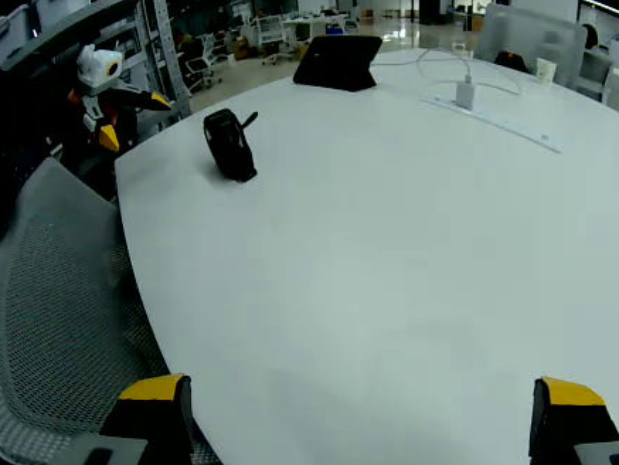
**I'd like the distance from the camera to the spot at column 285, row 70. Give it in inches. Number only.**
126.5

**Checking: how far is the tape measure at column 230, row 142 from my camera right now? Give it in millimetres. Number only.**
380

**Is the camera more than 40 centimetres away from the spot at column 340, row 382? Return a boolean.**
False

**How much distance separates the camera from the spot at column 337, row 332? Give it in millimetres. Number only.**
216

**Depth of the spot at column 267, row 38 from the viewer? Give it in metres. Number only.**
3.703

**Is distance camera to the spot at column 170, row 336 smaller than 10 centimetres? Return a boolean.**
False

